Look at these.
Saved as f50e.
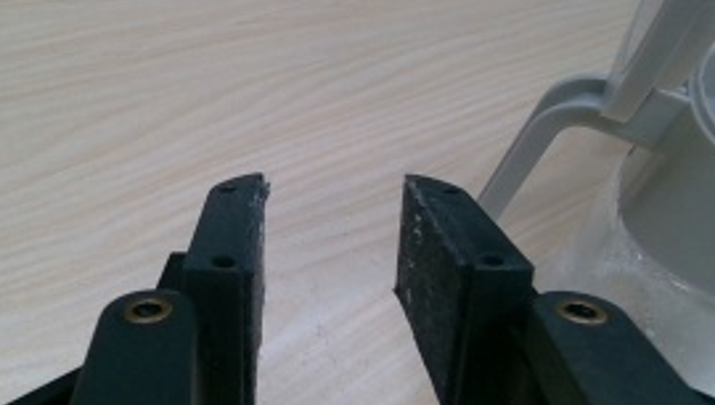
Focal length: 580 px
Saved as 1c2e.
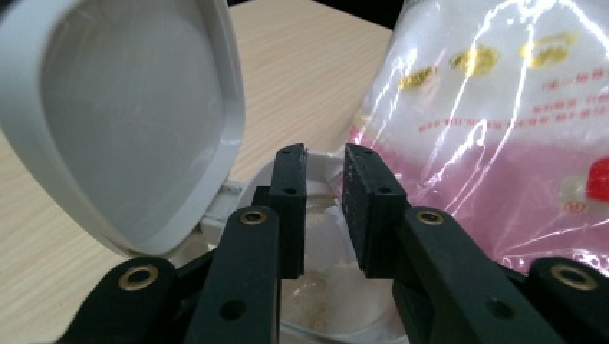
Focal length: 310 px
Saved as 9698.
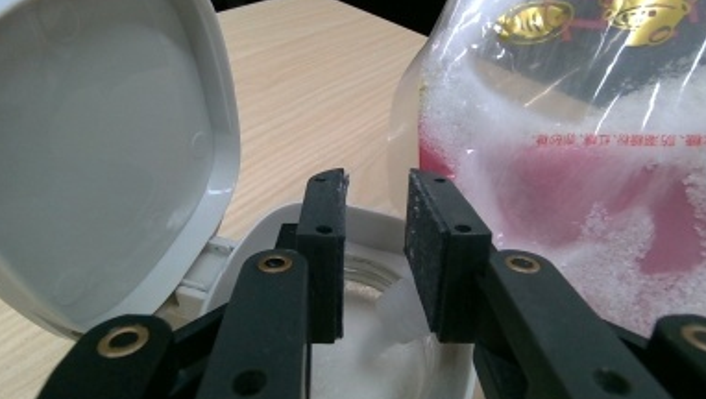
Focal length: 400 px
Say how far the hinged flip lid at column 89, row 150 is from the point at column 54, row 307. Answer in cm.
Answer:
3.3 cm
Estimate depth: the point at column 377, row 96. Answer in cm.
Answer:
39.4 cm
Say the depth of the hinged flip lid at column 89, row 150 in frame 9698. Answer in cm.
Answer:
8.6 cm
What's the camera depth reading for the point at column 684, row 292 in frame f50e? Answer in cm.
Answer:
16.0 cm
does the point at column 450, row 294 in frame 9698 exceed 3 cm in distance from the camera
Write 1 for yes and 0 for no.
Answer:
1
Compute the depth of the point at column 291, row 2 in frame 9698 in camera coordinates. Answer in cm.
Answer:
55.2 cm
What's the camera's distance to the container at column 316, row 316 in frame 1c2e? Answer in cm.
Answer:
18.8 cm
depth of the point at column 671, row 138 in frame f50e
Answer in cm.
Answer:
15.8 cm
